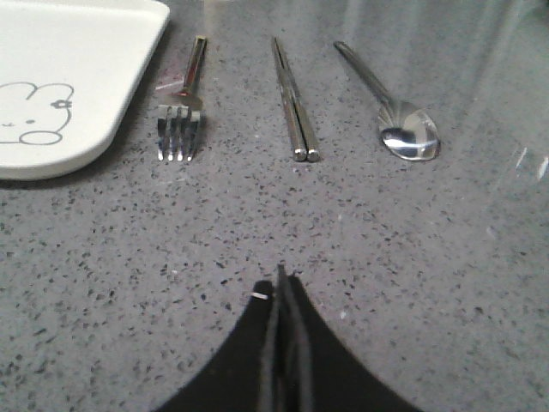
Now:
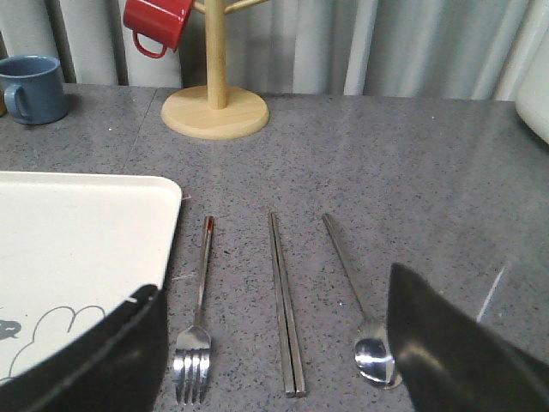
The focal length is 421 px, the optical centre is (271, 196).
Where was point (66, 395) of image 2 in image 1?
on the gripper
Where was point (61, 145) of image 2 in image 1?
out of view
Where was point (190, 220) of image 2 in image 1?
[180, 38]
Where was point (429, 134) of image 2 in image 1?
[449, 1]
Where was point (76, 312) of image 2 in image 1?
[39, 86]
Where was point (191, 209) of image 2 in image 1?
[181, 31]
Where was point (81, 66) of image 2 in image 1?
out of view
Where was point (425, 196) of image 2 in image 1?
[450, 38]
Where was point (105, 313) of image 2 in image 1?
[74, 90]
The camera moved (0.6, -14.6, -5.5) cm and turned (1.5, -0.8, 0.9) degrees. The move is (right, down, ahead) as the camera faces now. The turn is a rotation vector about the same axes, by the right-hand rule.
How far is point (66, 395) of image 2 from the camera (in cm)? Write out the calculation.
Match in image 1: it moves with the camera, so can't triangulate
Depth by eye ≈ 6.7 cm
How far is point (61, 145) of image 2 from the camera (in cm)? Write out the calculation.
Match in image 1: out of view, so can't triangulate
Depth by eye ≈ 51.0 cm
